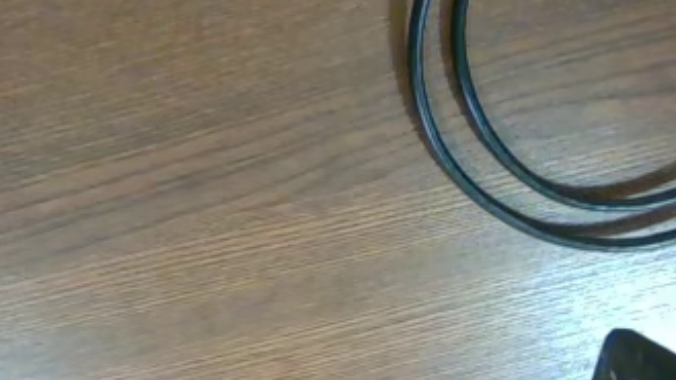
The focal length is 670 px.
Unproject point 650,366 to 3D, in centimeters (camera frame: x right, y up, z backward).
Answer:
(3.9, -2.2, -9.0)

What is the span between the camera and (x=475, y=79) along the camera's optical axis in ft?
0.852

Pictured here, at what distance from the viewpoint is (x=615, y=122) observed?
27.5 centimetres

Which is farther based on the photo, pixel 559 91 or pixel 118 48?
pixel 559 91

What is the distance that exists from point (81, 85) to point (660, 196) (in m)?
0.235

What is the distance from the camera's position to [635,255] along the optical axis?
29.4 cm

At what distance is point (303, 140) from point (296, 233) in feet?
0.122

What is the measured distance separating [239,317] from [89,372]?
0.208ft

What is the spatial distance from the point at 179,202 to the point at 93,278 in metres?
0.045

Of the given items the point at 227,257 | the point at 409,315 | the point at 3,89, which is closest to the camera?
the point at 3,89

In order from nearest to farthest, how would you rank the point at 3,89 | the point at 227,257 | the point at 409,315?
the point at 3,89
the point at 227,257
the point at 409,315

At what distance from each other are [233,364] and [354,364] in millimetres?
50

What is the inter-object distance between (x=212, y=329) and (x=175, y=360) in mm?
20

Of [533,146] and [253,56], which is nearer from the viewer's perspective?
[253,56]

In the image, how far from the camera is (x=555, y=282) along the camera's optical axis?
0.954 ft

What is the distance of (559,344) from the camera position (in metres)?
0.299

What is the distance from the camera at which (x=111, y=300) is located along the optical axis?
0.260 m

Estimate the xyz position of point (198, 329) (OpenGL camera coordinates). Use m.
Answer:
(-0.056, -0.055, -0.269)

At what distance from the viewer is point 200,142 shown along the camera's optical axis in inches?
9.77

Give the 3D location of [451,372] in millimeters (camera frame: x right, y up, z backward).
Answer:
(47, -76, -294)

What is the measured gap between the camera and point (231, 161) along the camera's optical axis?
0.828 feet

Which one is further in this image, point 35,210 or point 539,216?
point 539,216

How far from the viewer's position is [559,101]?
0.268 meters
